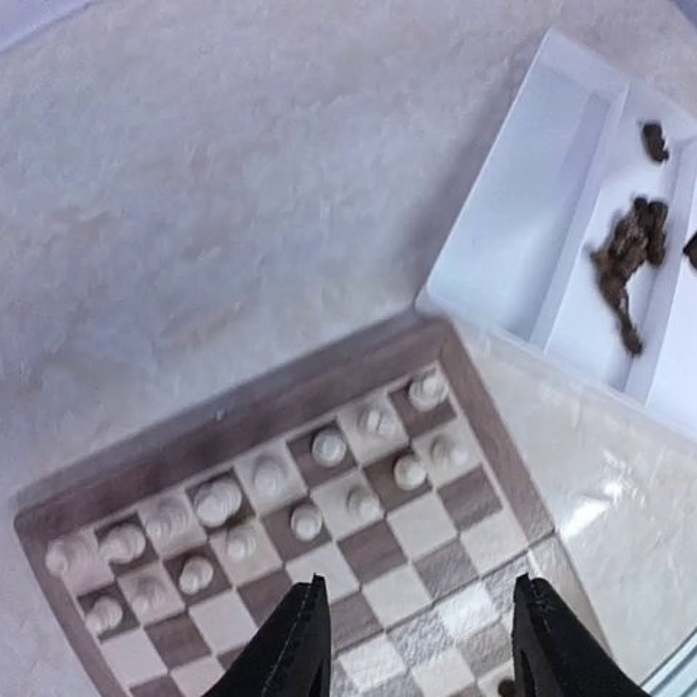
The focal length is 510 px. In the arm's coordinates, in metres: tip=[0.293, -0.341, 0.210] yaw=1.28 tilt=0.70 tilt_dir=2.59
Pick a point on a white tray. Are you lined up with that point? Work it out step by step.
White tray: at (568, 166)
Where the gripper would land if lowered vertically: (348, 516)
Gap right in the picture ~ 0.166 m
Gap up in the picture ~ 0.245 m
Picture right, in the arm's axes = (cos(yaw), sin(yaw)) = (cos(1.28), sin(1.28)) = (0.287, 0.958)
Picture up, in the arm's axes = (-sin(yaw), cos(yaw)) = (-0.958, 0.287)
Move = gap right * picture right + gap up * picture up = 0.166 * (0.287, 0.958) + 0.245 * (-0.958, 0.287) = (-0.187, 0.229) m
Target = tip + move = (0.293, -0.341) + (-0.187, 0.229) = (0.106, -0.112) m
Distance to move = sqrt((-0.187)**2 + 0.229**2) = 0.296 m
Lined up (within 0.02 m)? 0.296 >= 0.02, so no
